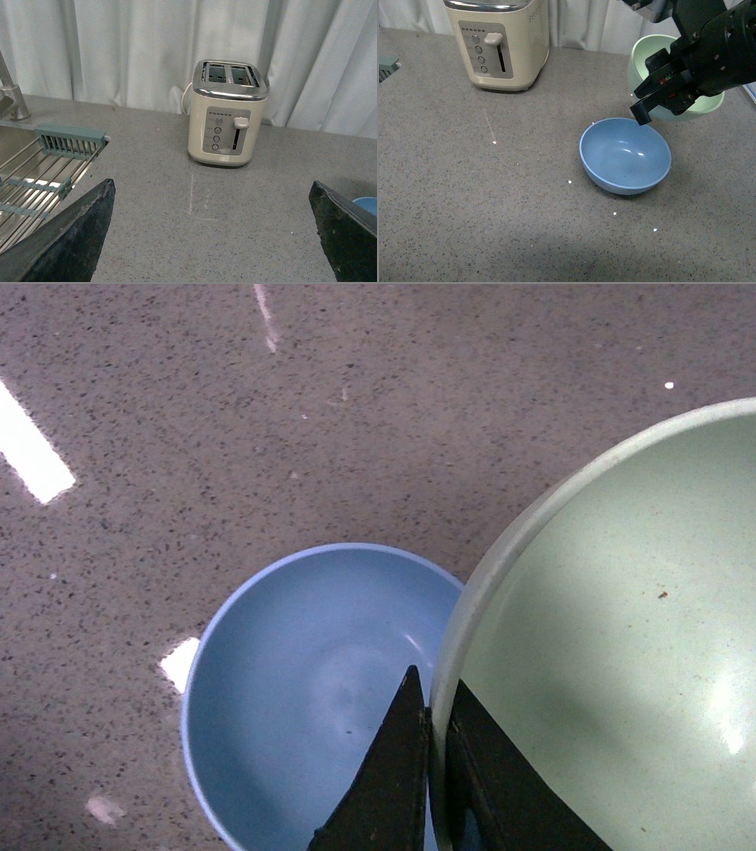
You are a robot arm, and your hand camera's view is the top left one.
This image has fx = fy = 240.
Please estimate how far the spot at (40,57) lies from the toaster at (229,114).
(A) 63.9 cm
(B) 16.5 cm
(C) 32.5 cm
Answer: (A) 63.9 cm
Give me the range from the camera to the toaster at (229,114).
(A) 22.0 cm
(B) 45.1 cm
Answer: (B) 45.1 cm
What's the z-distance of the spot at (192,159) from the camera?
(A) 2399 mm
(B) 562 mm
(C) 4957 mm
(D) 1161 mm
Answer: (B) 562 mm
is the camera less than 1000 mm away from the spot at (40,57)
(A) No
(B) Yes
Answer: (B) Yes
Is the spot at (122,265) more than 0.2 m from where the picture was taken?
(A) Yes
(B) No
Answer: (A) Yes
